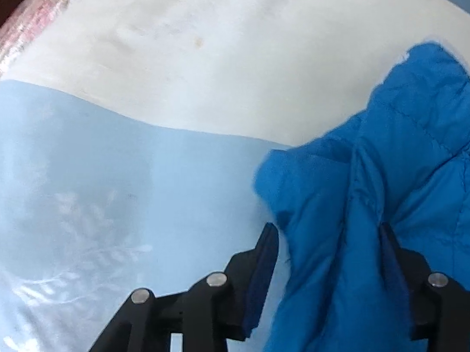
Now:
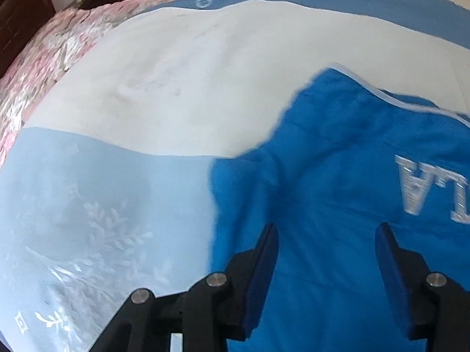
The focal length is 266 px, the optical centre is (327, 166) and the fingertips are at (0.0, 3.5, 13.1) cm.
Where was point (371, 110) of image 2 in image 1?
out of view
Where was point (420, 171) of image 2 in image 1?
out of view
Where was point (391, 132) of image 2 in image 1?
out of view
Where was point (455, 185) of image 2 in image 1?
out of view
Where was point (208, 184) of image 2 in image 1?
[252, 183]
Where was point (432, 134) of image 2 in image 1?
out of view
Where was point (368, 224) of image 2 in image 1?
out of view
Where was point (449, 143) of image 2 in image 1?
out of view
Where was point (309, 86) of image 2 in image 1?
[412, 62]
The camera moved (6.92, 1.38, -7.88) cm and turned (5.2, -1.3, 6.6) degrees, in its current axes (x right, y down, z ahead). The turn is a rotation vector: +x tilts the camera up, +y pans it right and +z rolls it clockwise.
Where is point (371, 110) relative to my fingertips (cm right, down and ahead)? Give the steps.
Match in image 1: out of view, so can't triangulate
Estimated depth ≈ 24.8 cm
Right of the camera = (x − centre x) × depth / focal length = (371 − 327) × 24.8 / 266 = 4.1 cm
Down from the camera = (y − centre y) × depth / focal length = (110 − 166) × 24.8 / 266 = -5.2 cm
From the fingertips = (right, down, depth) − fingertips = (4.1, -5.2, 24.8) − (0.0, 3.5, 13.1) = (4.1, -8.7, 11.7) cm
Between the fingers? no
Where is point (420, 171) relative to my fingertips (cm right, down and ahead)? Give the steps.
Match in image 1: out of view, so can't triangulate
Estimated depth ≈ 22.5 cm
Right of the camera ≈ 8.2 cm
Down from the camera ≈ 0.5 cm
From the fingertips = (right, down, depth) − fingertips = (8.2, 0.5, 22.5) − (0.0, 3.5, 13.1) = (8.2, -3.0, 9.4) cm
Between the fingers? no
